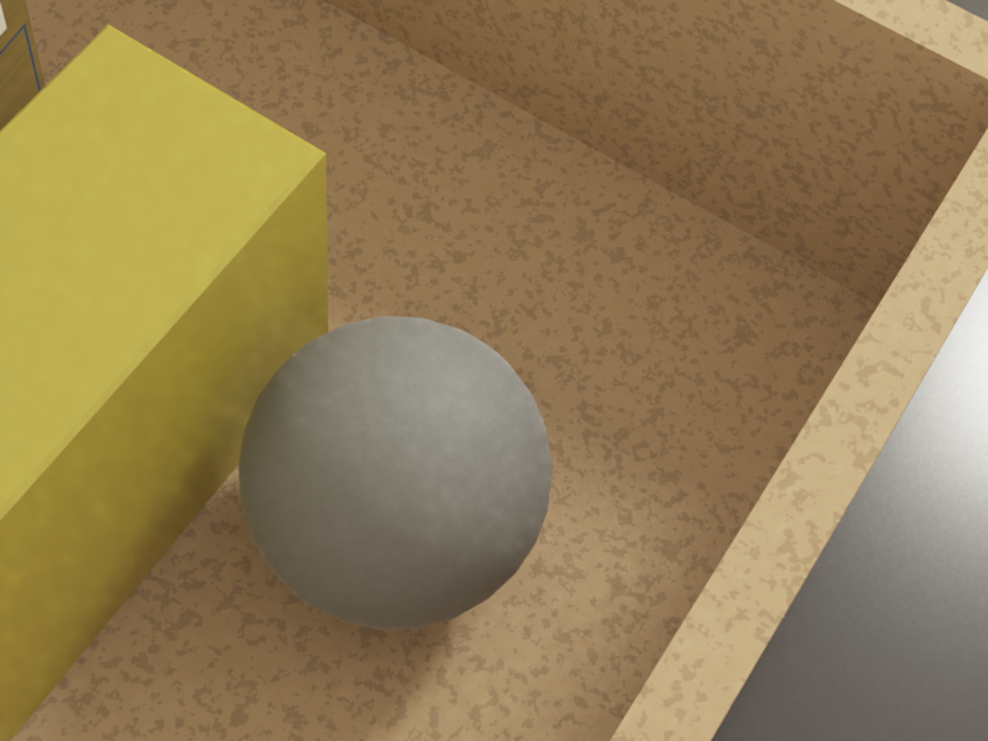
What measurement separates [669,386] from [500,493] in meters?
0.072

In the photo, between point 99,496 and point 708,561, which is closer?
point 99,496

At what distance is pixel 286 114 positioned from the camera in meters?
0.374

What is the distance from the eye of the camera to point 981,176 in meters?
0.290

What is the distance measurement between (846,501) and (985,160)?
0.221 feet

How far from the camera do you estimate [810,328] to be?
35.8 centimetres

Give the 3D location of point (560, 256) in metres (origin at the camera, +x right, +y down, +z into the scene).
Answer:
(0.013, -0.023, 0.362)

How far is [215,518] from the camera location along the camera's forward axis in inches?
12.98

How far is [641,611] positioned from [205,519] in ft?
0.264

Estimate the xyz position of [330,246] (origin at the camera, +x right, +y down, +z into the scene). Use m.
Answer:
(-0.032, -0.025, 0.359)

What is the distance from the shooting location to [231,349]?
299mm

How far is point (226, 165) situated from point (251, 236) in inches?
0.53

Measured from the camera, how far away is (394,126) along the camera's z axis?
1.229ft

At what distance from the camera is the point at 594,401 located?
13.66 inches

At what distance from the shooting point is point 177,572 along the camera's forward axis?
0.324m

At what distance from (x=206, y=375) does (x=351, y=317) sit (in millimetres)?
61

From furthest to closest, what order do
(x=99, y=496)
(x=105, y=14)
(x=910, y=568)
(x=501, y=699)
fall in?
(x=105, y=14) > (x=910, y=568) > (x=501, y=699) > (x=99, y=496)

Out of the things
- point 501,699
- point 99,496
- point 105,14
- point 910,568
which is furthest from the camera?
point 105,14

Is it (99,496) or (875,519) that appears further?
(875,519)

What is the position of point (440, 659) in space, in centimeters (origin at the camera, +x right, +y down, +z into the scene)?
(-0.9, 5.1, 32.0)

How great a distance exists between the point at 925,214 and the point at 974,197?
4.6 cm

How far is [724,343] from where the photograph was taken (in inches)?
13.98
